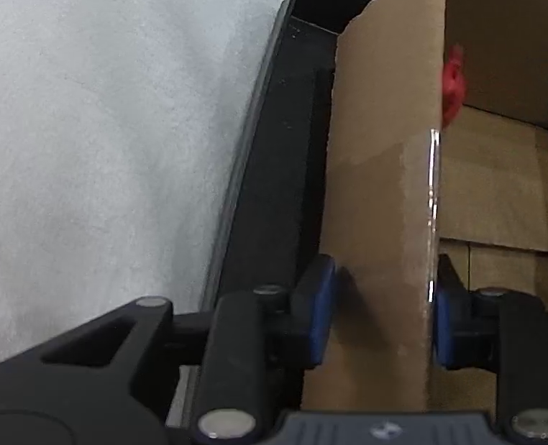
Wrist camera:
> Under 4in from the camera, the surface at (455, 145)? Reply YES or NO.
NO
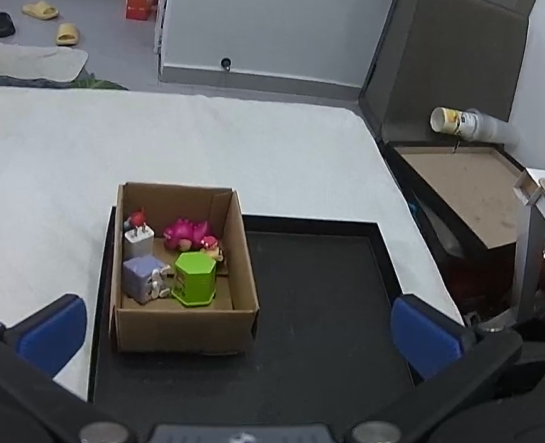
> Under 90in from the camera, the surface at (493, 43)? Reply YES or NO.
YES
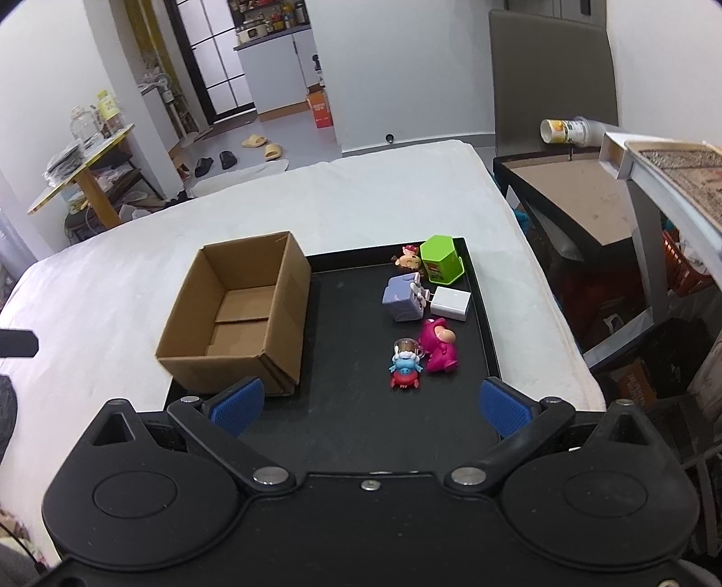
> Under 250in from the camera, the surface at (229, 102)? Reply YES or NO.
YES
